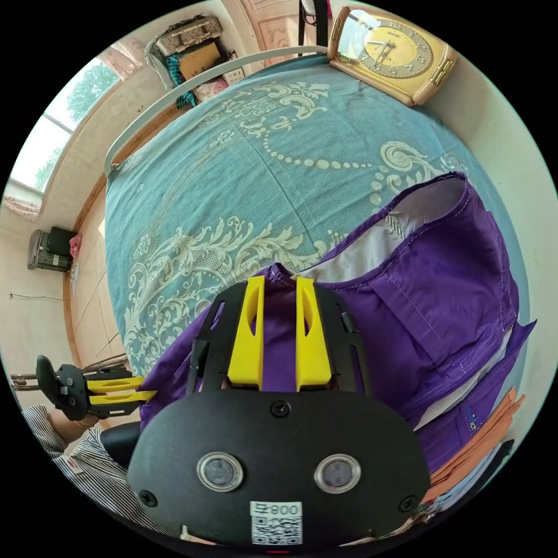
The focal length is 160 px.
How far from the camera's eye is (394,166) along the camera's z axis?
0.651 ft

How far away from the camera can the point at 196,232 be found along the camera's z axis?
24.4cm

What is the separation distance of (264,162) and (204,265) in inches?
7.97

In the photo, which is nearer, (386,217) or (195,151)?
(386,217)

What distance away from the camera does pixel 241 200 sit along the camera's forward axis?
23.7cm

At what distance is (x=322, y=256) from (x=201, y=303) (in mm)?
179

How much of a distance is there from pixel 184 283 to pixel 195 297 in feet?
0.101

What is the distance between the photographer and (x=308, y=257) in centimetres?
20.9

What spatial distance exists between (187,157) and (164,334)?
1.216 feet

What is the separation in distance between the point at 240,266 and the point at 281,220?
0.086 meters

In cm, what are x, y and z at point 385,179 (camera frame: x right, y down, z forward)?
(16.7, -16.9, 20.2)

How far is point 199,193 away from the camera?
0.252 metres

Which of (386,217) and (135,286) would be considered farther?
(135,286)

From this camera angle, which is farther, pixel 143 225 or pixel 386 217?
pixel 143 225

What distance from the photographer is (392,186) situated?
19.7cm

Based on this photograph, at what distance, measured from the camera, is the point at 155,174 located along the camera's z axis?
275 millimetres

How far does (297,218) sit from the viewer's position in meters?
0.218

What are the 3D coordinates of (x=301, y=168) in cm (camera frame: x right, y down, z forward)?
(3.3, -18.9, 22.8)

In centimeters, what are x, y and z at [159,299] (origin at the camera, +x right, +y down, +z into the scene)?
(-21.0, 2.5, 23.4)

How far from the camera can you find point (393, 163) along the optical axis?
199 millimetres
